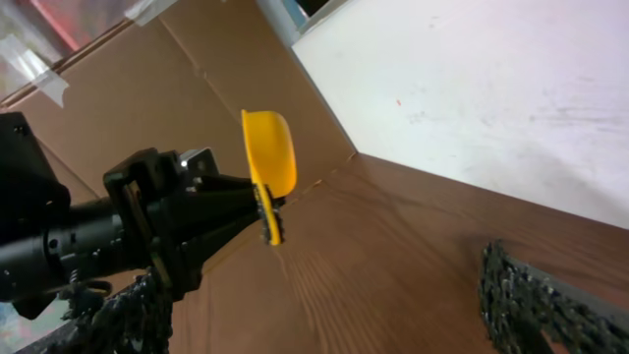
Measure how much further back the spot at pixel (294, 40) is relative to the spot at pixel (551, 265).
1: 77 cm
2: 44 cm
2: 44 cm

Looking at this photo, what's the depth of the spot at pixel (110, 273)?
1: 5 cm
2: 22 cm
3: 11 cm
2: 22 cm

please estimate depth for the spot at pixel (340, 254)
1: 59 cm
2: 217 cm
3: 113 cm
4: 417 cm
1: 59 cm

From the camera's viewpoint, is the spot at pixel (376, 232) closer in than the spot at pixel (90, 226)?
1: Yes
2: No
2: No

